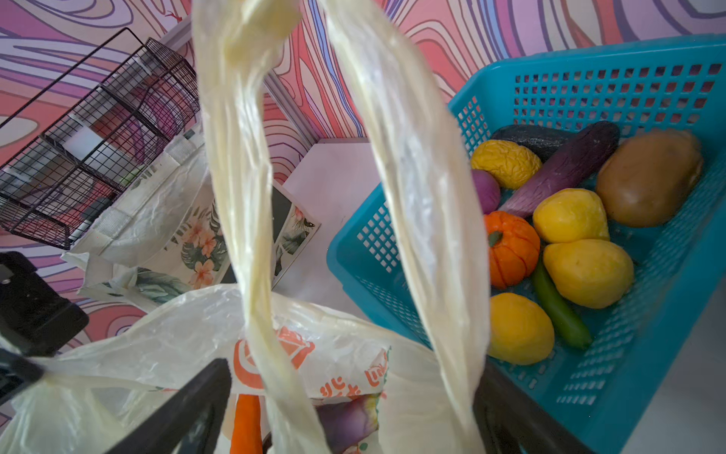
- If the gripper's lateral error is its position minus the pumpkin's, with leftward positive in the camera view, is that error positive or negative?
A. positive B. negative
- A
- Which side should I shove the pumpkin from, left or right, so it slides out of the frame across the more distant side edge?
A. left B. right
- B
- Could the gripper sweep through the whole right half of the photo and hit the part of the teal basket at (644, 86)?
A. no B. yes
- B
